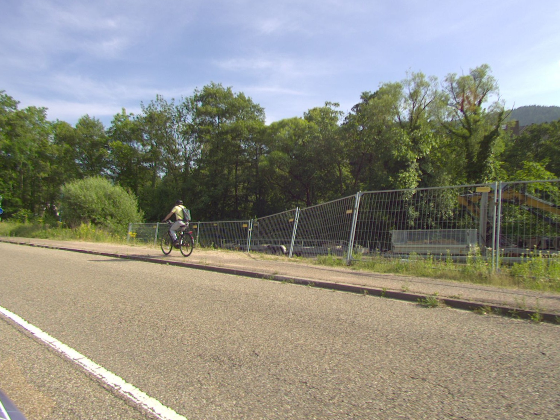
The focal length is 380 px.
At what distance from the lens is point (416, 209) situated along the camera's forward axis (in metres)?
23.4

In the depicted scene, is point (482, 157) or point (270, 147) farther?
point (270, 147)

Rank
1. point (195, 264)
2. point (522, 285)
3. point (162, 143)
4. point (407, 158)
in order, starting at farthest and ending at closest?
point (162, 143)
point (407, 158)
point (195, 264)
point (522, 285)

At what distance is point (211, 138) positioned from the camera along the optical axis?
98.7 feet

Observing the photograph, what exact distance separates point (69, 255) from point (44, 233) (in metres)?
10.9

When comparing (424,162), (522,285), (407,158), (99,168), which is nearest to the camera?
(522,285)

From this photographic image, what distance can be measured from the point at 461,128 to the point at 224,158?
58.2 ft

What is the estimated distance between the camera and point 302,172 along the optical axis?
1182 inches

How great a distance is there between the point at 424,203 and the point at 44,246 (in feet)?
68.8

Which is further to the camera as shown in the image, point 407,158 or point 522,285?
point 407,158

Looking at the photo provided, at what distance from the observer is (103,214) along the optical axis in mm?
24536

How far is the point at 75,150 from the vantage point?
40.0 m

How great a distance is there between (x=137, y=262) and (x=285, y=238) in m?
17.4

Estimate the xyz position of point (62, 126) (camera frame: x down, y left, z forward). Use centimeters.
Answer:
(-1005, 2702, 4766)

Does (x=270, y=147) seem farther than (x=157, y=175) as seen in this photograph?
No

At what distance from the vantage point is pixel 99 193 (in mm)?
25139

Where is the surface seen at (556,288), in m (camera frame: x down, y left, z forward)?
(1.30, -4.71, 6.23)

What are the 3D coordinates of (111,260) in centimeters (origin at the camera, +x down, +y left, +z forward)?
(161, 550, 1251)

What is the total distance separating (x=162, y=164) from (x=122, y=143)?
4.94 m

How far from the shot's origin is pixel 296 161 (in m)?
33.5

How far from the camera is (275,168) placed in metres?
29.4

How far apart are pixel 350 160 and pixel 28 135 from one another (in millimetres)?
34857

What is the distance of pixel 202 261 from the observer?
34.9ft
